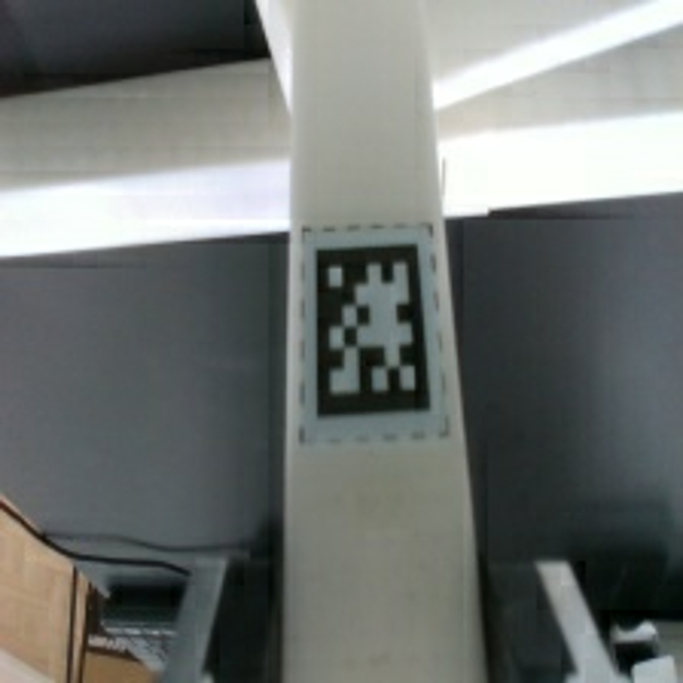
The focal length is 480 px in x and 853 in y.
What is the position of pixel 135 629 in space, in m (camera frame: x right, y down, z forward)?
(-0.216, 0.170, 0.497)

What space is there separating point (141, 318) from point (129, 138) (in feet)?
0.334

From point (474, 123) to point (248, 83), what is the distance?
7.9 centimetres

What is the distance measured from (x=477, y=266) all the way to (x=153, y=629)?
41.4cm

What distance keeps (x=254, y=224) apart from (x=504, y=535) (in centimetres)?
27.7

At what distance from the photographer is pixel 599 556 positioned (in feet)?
1.267

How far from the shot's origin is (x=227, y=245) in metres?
0.229

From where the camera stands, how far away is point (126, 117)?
177mm

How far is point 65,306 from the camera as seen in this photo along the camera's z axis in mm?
261

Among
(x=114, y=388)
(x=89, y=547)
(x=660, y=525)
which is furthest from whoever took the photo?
(x=89, y=547)

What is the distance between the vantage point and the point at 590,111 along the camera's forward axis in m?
0.149

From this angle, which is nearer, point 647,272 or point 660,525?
point 647,272

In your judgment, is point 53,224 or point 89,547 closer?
point 53,224

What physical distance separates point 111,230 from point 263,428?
150mm

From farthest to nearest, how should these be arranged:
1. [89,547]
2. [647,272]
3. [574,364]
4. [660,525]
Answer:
[89,547]
[660,525]
[574,364]
[647,272]

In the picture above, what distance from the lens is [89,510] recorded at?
1.301 ft

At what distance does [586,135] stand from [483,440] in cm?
17.1

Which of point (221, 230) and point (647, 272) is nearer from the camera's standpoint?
point (221, 230)

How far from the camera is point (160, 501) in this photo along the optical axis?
380mm

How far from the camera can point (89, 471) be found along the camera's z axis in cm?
36.0

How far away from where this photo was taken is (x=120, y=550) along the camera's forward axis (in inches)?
17.23

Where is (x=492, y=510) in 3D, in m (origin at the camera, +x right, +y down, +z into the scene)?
(0.107, 0.072, 0.355)

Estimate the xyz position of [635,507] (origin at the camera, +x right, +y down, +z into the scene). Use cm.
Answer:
(20.4, 6.8, 34.1)
